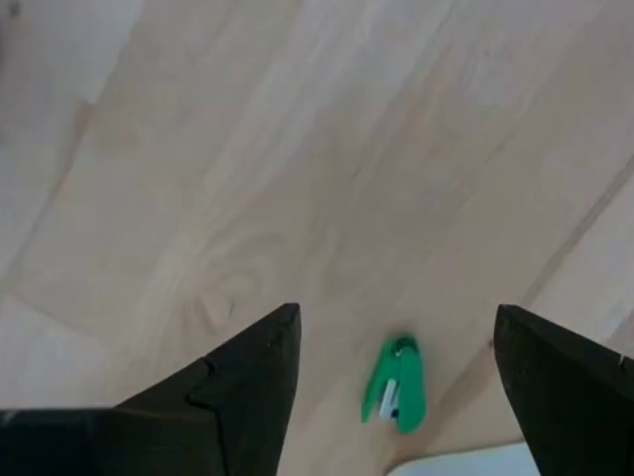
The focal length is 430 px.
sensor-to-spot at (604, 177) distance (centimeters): 16
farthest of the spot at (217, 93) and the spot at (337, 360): spot at (337, 360)
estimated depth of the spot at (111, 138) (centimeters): 17
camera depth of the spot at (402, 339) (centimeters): 19
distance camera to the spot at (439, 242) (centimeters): 17
